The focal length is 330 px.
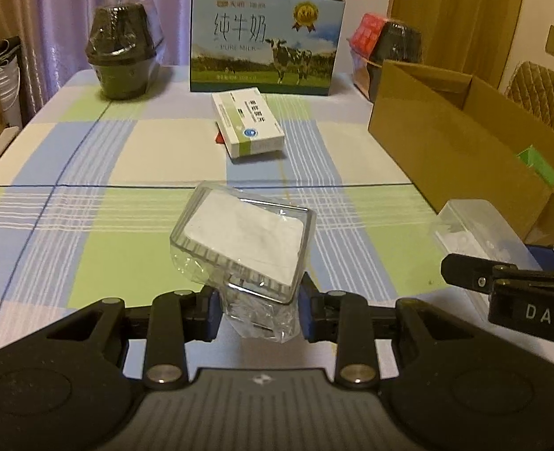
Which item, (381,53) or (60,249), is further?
(381,53)

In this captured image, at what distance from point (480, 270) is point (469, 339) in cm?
10.2

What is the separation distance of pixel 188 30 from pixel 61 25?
61.7cm

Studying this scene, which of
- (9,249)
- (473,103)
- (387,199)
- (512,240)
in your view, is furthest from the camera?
(473,103)

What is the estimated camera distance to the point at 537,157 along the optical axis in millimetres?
247

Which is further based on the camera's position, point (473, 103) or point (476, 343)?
point (473, 103)

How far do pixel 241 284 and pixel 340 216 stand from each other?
25.4 cm

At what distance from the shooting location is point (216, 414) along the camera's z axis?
52 mm

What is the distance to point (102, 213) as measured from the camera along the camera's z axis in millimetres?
322

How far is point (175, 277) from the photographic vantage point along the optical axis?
27.9 cm

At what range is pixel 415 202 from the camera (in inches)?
15.89

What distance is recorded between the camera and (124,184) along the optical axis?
0.361 m

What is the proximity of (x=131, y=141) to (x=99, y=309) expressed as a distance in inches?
15.84

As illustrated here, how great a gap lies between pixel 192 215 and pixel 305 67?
0.524 meters

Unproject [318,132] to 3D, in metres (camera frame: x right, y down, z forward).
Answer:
(0.066, -0.146, 0.505)

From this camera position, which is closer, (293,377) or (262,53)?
(293,377)

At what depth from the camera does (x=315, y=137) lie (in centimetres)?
49.1

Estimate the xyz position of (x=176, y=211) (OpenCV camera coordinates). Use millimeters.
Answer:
(-106, -14, 341)

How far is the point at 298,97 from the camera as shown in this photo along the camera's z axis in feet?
1.967

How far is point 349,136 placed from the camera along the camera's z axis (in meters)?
0.511

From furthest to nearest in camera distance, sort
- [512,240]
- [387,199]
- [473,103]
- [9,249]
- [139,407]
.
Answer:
[473,103] > [387,199] > [9,249] > [512,240] > [139,407]

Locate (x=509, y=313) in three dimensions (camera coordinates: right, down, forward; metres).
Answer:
(0.103, 0.041, 0.117)

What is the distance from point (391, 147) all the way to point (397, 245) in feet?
0.633
